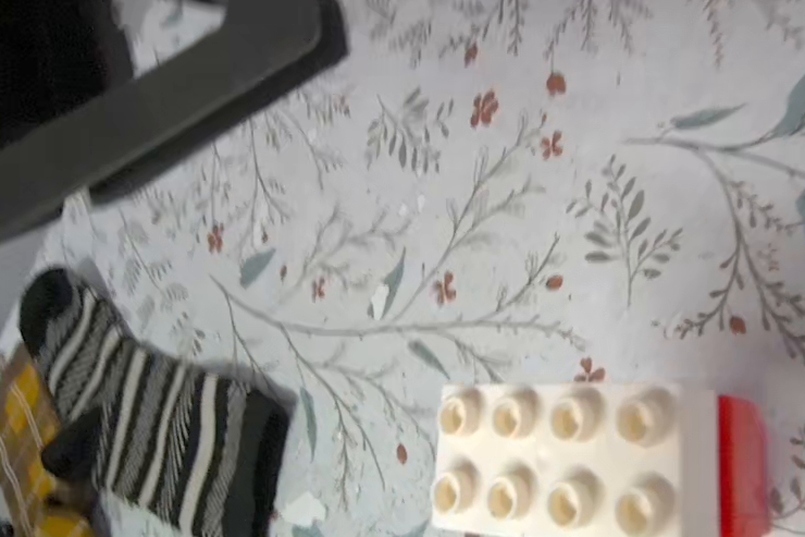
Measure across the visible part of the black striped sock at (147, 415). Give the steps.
Physical size ≈ 8.9 cm
Opposite edges: (104, 487), (180, 361)
Size in the image = √((180 - 104)² + (487 - 361)²) = 147 px
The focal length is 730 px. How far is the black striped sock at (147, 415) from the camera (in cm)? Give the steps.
Distance from the camera = focal length · physical size / size in the image = 730 · 8.9 / 147 = 44.2 cm
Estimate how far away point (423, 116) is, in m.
0.36
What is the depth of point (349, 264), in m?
0.37
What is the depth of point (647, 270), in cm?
26.9
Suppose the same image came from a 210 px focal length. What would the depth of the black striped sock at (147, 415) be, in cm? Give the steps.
Distance from the camera = focal length · physical size / size in the image = 210 · 8.9 / 147 = 12.7 cm
